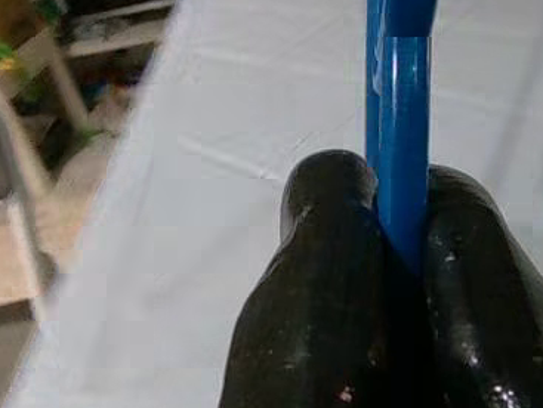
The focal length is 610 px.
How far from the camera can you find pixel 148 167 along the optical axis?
0.349 m

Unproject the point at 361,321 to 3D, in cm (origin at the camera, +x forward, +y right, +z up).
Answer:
(6.2, 0.9, -1.2)

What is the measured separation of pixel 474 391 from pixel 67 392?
7.43 inches

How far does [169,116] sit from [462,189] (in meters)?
0.352

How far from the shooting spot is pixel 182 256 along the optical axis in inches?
10.55

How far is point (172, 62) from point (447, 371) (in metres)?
0.480

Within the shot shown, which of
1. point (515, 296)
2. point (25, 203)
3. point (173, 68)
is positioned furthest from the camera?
point (25, 203)

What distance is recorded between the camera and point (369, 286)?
66 mm

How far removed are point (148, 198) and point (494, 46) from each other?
0.250 meters

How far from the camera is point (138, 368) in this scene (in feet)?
0.722

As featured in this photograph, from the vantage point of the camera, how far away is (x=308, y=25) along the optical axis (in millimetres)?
520

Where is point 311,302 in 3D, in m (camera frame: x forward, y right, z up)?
(0.063, 0.004, -0.010)

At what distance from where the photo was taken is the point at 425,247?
0.237 ft

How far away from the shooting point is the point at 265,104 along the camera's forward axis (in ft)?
1.278

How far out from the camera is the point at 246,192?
0.299 m

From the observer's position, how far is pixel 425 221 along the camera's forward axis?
0.074m

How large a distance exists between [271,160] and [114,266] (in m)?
0.096

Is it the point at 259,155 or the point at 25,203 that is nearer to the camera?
the point at 259,155

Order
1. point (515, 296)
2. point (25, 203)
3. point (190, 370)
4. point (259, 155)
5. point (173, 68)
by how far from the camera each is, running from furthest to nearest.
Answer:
point (25, 203) > point (173, 68) > point (259, 155) > point (190, 370) > point (515, 296)

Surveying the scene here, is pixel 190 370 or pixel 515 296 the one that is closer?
pixel 515 296

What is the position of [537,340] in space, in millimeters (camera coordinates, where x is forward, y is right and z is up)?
(58, 26, -14)
